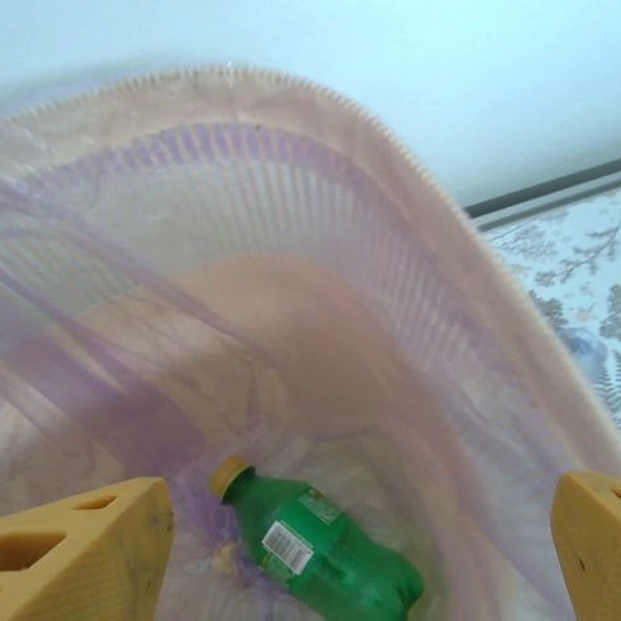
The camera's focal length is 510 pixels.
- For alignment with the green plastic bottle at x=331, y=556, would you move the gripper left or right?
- left
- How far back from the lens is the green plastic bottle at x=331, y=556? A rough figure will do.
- 32 cm
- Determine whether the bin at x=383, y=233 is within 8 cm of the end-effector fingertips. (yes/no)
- no
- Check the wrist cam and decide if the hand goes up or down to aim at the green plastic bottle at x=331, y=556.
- down
